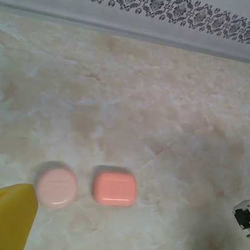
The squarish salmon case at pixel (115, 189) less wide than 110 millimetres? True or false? True
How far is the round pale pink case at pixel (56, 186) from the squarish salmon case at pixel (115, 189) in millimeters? Roughly 74 millimetres
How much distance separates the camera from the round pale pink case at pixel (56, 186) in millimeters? Roughly 271 millimetres
